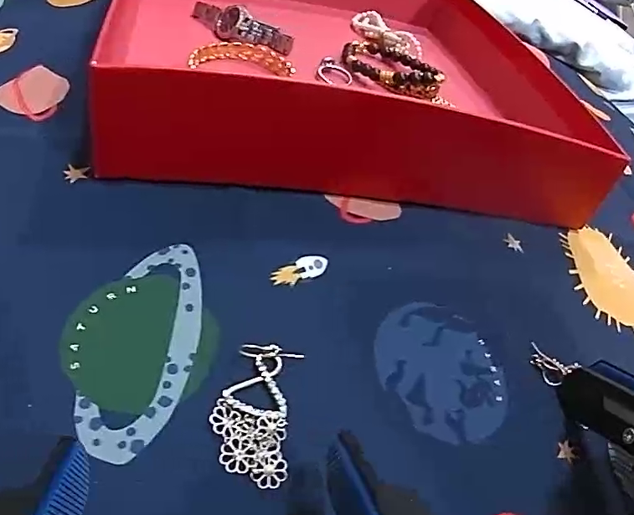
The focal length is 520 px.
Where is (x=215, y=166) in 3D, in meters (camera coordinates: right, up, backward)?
(-0.037, 0.034, -0.188)

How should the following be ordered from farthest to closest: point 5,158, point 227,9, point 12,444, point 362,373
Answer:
point 227,9 > point 5,158 > point 362,373 > point 12,444

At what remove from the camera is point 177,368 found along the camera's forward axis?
14.1 centimetres

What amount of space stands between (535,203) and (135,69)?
0.184 m

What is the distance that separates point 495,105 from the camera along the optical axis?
325mm

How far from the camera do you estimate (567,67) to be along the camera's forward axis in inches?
19.56

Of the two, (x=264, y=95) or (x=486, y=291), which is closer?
(x=264, y=95)

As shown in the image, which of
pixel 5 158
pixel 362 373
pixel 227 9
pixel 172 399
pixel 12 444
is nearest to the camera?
pixel 12 444

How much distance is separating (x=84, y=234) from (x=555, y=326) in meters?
0.189

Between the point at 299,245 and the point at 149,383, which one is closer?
the point at 149,383

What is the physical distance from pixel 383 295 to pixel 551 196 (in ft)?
0.364

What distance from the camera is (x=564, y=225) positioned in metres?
0.249

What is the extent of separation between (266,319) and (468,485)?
83mm

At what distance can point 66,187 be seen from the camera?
0.176 metres

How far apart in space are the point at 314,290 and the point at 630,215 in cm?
24.6

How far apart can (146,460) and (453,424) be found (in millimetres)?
96

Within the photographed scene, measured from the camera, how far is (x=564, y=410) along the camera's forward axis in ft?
0.570

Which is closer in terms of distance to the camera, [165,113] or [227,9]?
[165,113]

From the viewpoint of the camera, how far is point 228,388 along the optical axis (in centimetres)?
14.1

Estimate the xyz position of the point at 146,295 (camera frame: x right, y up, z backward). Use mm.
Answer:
(-53, -11, -154)

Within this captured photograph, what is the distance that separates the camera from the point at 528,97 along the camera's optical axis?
294 mm

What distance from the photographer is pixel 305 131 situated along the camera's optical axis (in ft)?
0.599

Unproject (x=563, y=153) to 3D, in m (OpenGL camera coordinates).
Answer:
(0.111, 0.047, -0.209)
